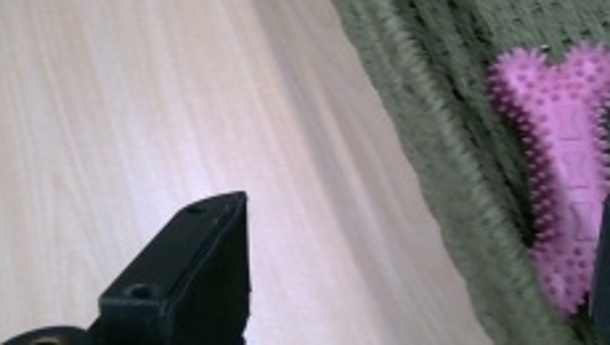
**Question:** Which would the camera see as farther away: the pink spiked bone-shaped toy at (566, 168) or the point at (282, 335)? Answer in a sentence.
**Answer:** The point at (282, 335) is the more distant one.

**Question:** Any idea how far the pink spiked bone-shaped toy at (566, 168) is from the point at (54, 295)? (in centimeters) Answer in a sentence.
**Answer:** It comes to 25.0cm.

**Question:** For the log: distance between the point at (282, 335) and the point at (78, 298)? (in centimeters) Answer in a sentence.
**Answer:** They're about 10.7cm apart.

**Question:** The point at (43, 232) is how far from the camera? (in centimeters) Tell me briefly.
**Answer:** Maybe 31.3cm.

